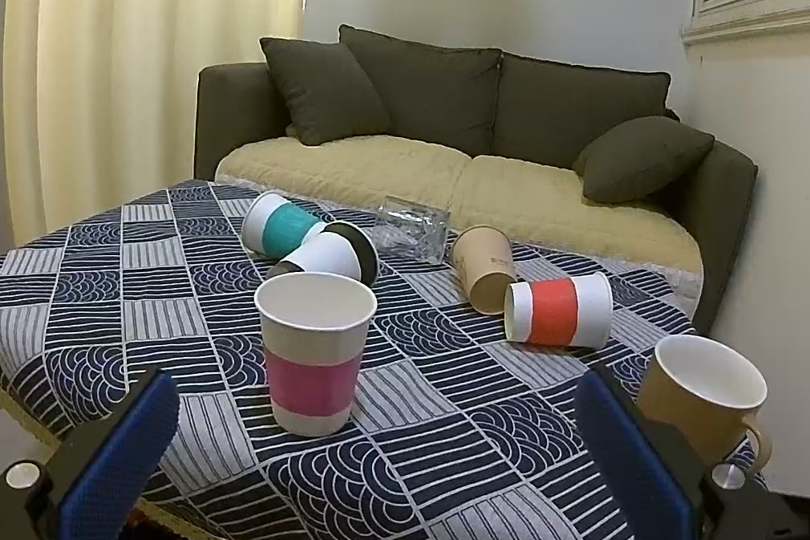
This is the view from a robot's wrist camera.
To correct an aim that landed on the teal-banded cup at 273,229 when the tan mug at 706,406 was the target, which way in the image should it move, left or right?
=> right
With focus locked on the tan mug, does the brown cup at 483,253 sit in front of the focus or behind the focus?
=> behind the focus
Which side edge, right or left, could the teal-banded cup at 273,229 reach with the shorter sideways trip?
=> left
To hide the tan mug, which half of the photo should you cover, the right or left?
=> right
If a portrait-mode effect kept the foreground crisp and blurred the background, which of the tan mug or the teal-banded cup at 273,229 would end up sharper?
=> the tan mug
